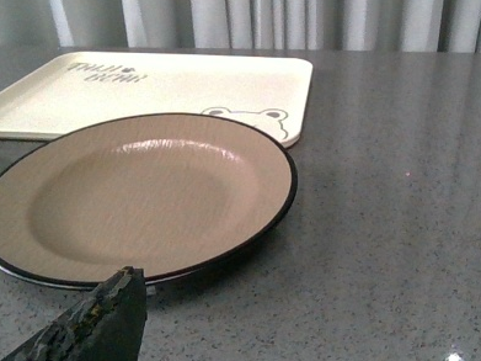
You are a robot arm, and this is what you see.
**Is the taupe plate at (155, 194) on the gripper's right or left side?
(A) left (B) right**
A

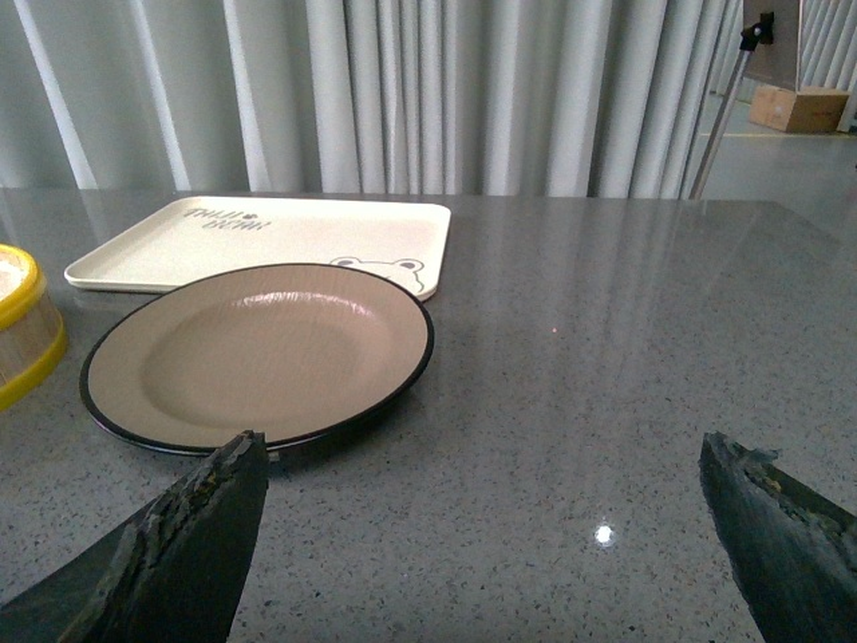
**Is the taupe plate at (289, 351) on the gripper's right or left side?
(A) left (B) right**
A

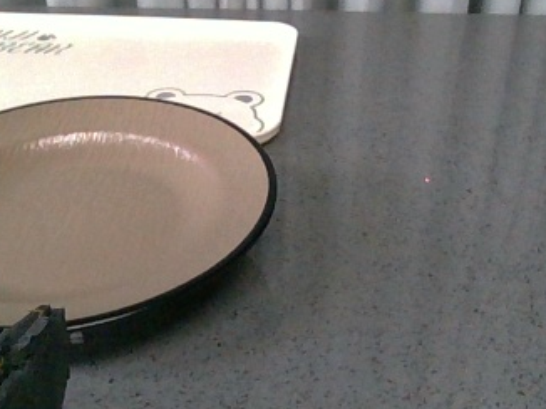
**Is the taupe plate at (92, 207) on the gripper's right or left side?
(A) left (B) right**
A

